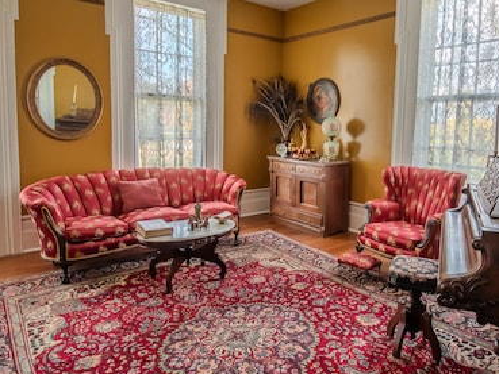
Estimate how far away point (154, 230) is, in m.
3.198
